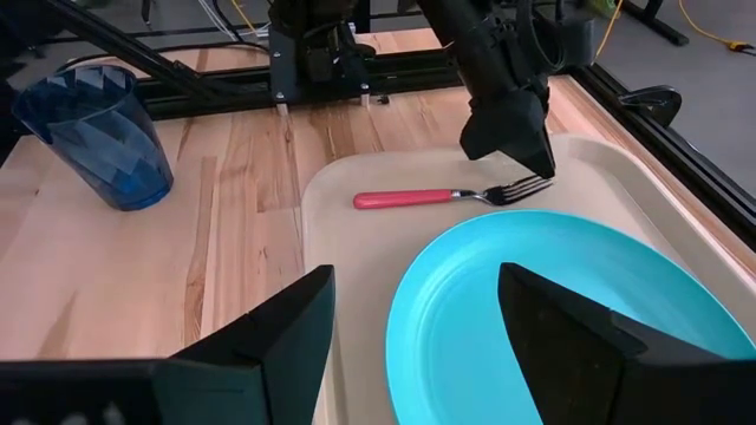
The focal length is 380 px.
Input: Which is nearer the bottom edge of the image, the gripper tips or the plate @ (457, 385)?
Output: the plate @ (457, 385)
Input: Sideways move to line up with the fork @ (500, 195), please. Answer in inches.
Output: 4.1 in to the right
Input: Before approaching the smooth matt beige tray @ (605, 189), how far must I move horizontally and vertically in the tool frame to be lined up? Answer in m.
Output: 0.219 m to the right / 0.062 m down
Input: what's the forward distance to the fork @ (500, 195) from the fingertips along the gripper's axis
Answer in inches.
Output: approx. 10.8 in
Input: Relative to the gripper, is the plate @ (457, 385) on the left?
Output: no
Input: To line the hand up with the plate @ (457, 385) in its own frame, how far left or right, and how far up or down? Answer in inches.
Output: 1.5 in to the right / 5.9 in down
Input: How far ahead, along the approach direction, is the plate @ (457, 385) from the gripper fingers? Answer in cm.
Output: approx. 11.1 cm
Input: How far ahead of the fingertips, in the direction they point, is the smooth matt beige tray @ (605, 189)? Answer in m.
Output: approx. 0.287 m
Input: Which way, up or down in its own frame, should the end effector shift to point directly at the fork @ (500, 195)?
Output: down
